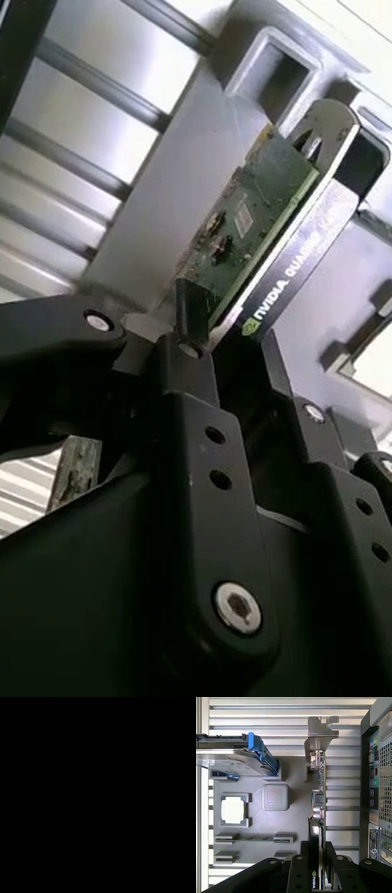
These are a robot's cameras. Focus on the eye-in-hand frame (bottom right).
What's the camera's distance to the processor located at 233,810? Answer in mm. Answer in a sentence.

The camera sees the processor located at 233,810 at a depth of 304 millimetres.

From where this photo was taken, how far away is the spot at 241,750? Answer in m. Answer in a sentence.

Measured from the camera, the spot at 241,750 is 0.169 metres away.

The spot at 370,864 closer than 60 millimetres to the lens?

No.

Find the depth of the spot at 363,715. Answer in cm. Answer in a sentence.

Along the camera's viewing axis, the spot at 363,715 is 30.3 centimetres out.

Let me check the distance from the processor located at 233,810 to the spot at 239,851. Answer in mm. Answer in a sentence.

The processor located at 233,810 and the spot at 239,851 sit about 83 millimetres from each other.

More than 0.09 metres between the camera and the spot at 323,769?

Yes.

